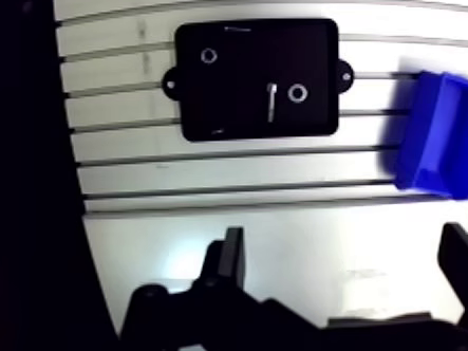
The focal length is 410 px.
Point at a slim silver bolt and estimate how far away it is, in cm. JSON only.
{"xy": [270, 100], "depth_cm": 50.1}
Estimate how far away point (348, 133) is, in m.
0.535
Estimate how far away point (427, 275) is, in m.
0.618
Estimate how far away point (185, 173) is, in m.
0.543
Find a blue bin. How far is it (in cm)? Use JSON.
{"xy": [449, 134], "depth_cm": 53.9}
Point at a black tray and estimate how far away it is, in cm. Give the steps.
Pixel: (254, 49)
Edges: (161, 83), (351, 74)
Size in the image = √((351 − 161)² + (83 − 74)²) = 190 px
Physical size ≈ 24.0 cm
Distance from the camera = focal length × physical size / size in the image = 410 × 24.0 / 190 = 51.8 cm
